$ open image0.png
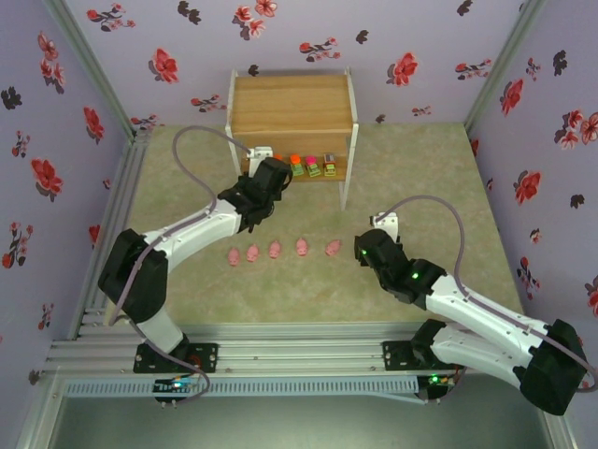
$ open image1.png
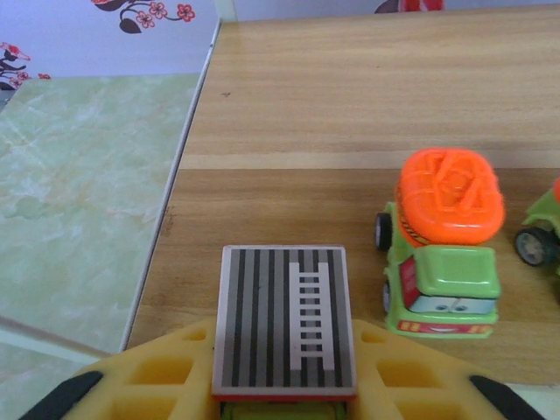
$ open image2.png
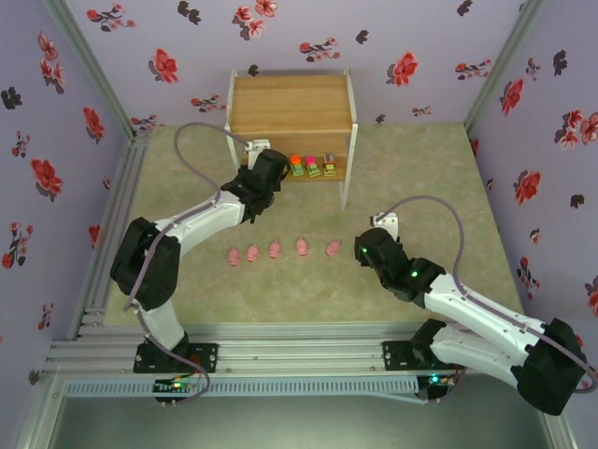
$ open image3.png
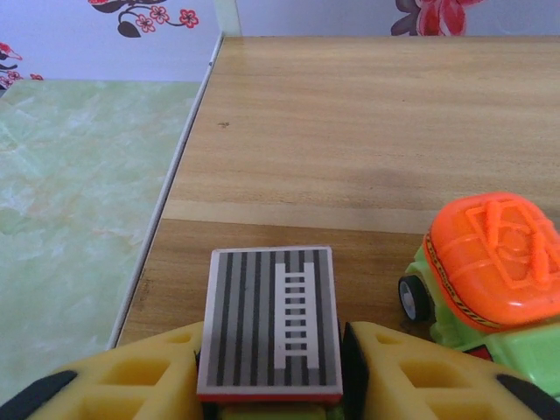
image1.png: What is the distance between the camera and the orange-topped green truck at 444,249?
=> That's 89 mm.
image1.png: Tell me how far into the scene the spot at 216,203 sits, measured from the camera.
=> 140 mm, roughly.
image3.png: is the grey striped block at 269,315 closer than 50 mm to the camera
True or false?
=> false
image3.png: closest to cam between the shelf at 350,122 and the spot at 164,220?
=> That's the spot at 164,220.
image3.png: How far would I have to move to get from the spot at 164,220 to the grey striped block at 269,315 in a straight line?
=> My estimate is 70 mm.
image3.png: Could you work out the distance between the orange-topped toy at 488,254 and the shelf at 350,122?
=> approx 88 mm
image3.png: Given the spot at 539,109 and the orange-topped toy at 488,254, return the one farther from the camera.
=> I think the spot at 539,109.
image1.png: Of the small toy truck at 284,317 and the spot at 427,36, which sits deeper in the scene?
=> The spot at 427,36 lies farther out.
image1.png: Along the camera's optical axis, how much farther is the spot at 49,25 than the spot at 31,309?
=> 117 mm.
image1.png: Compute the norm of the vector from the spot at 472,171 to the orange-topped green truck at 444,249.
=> Straight line: 24 mm.
